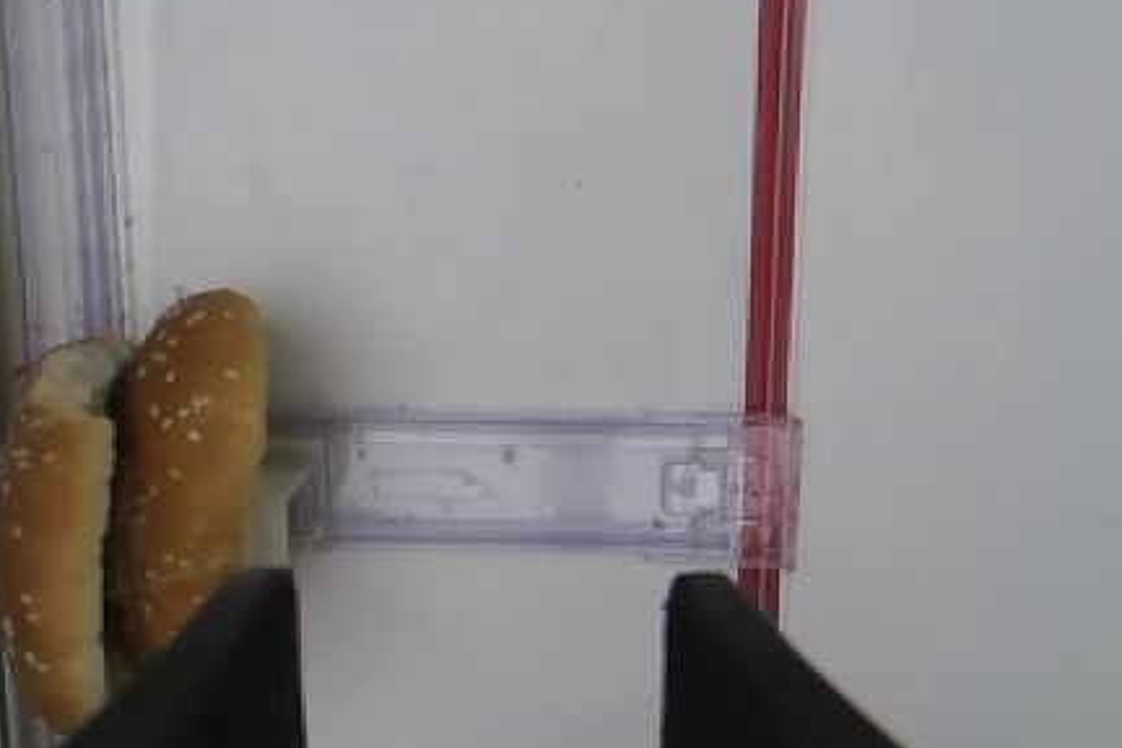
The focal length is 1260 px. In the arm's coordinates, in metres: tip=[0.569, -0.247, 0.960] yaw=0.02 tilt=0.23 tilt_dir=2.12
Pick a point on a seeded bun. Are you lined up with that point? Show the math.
Seeded bun: at (193, 419)
Going straight down, the gripper lands at: (569, 314)
Offset right in the image ≈ -0.068 m
Offset up in the image ≈ -0.009 m
Image right, in the arm's axes = (cos(yaw), sin(yaw)) = (cos(0.02), sin(0.02)) = (1.000, 0.020)
Image up, in the arm's axes = (-sin(yaw), cos(yaw)) = (-0.020, 1.000)
Move = offset right × image right + offset up × image up = -0.068 × (1.000, 0.020) + (-0.009) × (-0.020, 1.000) = (-0.068, -0.010) m
Goal = tip + move = (0.569, -0.247) + (-0.068, -0.010) = (0.501, -0.257) m
Distance to move = √((-0.068)² + (-0.010)²) = 0.069 m
Lined up (within 0.02 m)? 0.069 ≥ 0.02, so no
